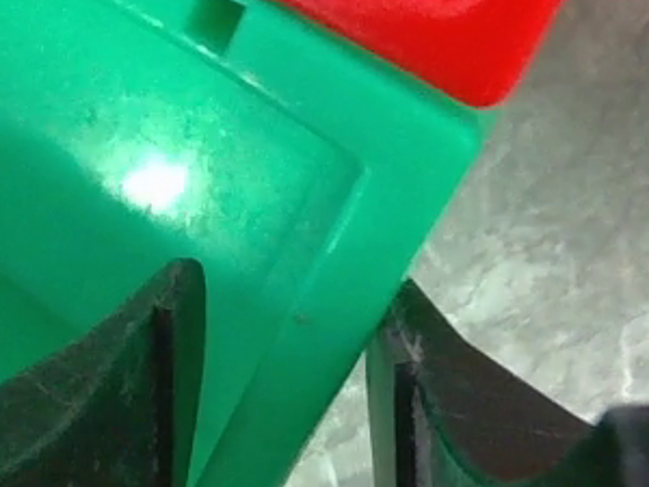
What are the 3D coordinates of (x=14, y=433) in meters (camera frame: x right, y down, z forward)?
(-0.027, 0.016, 0.081)

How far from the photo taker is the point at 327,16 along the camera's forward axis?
0.384ft

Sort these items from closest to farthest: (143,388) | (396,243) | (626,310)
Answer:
(143,388) < (396,243) < (626,310)

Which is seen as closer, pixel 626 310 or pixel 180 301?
pixel 180 301

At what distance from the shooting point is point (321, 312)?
0.126 metres

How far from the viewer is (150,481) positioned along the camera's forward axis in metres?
0.097

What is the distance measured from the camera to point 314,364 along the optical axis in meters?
0.129

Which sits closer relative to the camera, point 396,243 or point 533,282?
point 396,243

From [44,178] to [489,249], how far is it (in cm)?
9.6

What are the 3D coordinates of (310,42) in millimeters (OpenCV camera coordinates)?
(-2, -25, 116)

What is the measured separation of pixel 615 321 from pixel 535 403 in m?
0.100

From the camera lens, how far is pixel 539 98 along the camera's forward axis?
178 mm

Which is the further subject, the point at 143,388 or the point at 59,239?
the point at 59,239

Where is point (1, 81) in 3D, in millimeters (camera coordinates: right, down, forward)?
(-70, -35, 202)

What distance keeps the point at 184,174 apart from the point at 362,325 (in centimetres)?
7.7

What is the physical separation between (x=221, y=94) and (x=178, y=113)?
0.43 inches

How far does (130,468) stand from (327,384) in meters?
0.044

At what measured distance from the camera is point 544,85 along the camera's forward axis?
17.7 centimetres

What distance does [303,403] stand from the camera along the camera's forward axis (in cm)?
13.1

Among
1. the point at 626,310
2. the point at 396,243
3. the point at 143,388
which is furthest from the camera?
the point at 626,310

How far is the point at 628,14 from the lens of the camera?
6.63 inches

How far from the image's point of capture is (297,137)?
0.584 feet

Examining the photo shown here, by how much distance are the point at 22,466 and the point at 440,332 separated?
2.11 inches
